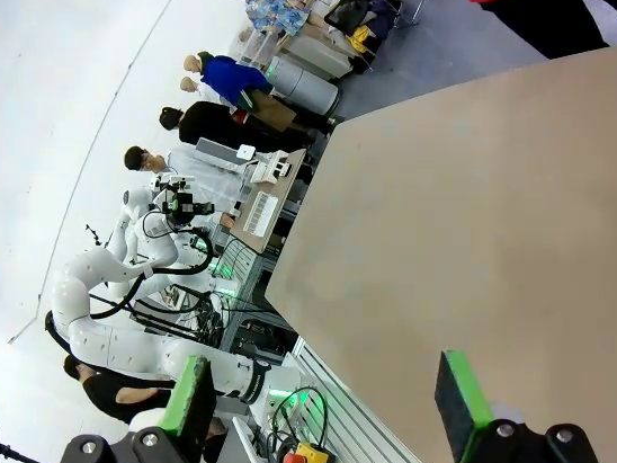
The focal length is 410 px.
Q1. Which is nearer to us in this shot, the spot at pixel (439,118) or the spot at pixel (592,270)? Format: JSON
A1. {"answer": "spot at pixel (592,270)"}

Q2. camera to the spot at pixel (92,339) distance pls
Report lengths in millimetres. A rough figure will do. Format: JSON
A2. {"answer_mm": 875}

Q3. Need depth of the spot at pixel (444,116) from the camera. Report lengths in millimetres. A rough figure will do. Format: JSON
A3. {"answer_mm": 730}

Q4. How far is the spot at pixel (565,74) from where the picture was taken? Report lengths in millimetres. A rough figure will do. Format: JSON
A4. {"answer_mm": 468}

